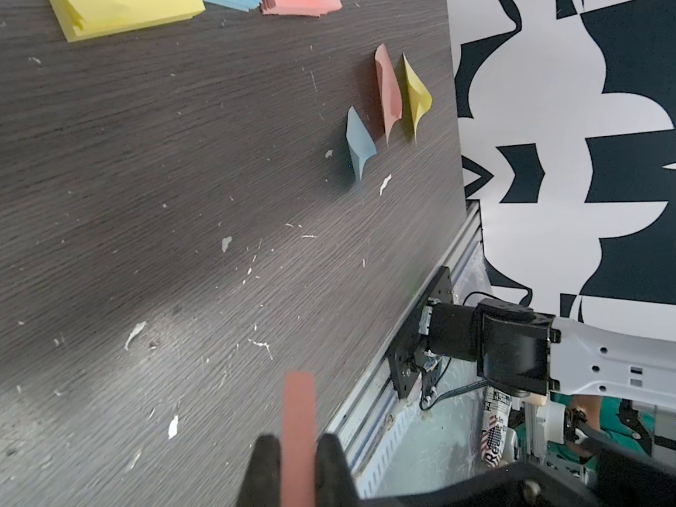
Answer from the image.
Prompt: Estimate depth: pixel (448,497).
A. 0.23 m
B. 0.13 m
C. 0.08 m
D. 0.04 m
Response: B

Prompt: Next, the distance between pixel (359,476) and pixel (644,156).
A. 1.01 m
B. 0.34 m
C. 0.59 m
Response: C

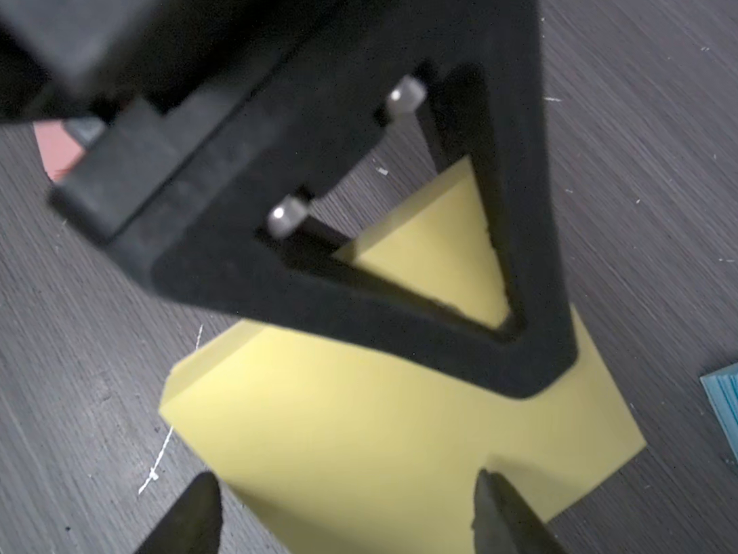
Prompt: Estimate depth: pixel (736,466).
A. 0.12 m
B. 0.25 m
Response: B

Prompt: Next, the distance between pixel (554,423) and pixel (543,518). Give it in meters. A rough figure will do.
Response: 0.02 m

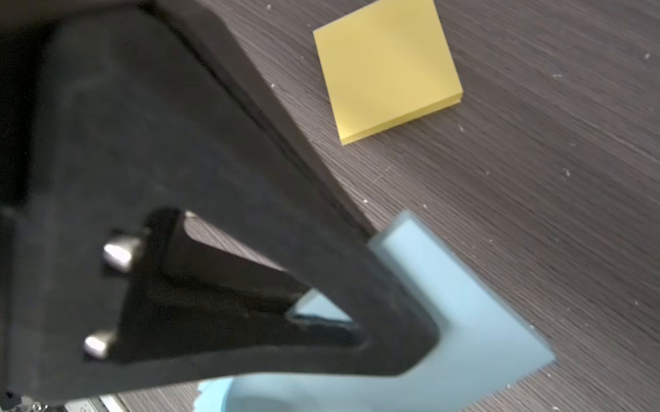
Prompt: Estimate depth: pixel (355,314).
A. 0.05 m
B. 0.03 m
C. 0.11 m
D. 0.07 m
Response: D

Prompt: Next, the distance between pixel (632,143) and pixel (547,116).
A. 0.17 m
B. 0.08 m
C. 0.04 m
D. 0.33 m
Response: C

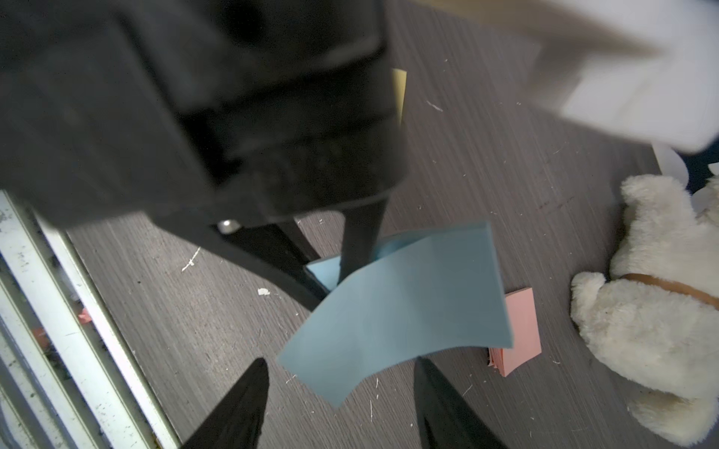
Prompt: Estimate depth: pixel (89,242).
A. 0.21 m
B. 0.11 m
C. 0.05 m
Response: A

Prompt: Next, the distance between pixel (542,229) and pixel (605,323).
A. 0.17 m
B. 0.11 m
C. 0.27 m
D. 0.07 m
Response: B

